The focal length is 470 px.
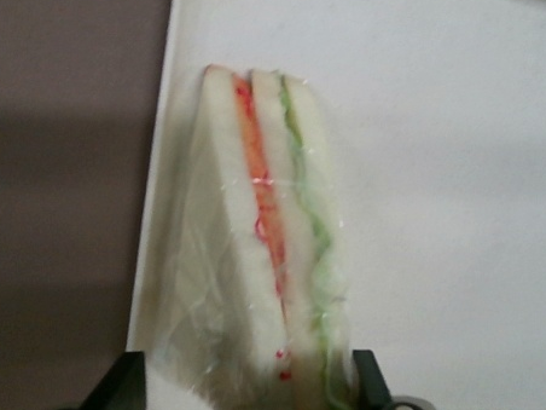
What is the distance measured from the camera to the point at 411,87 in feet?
0.755

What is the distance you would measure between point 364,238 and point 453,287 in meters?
0.065

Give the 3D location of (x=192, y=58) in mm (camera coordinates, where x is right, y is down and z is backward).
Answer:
(-36, -66, -211)

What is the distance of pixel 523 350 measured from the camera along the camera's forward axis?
284 millimetres

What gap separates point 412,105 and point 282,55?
0.235 feet

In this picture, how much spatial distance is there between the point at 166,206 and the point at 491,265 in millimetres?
184

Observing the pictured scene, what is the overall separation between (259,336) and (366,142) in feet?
0.413

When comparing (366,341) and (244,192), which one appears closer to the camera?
(244,192)

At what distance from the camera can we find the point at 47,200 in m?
0.217

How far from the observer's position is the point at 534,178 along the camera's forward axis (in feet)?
0.838

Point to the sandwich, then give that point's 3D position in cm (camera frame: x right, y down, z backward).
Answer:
(268, 272), at (-0.1, 2.2, -15.3)

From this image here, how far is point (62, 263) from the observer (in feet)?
0.738

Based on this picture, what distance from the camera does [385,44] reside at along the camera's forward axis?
22.2cm

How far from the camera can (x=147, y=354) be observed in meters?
0.240

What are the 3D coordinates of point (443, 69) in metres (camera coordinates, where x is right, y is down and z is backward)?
(0.088, -0.069, -0.230)

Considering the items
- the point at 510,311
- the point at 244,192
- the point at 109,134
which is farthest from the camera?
the point at 510,311

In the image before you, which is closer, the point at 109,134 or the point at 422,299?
the point at 109,134

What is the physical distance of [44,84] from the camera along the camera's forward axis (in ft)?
0.670
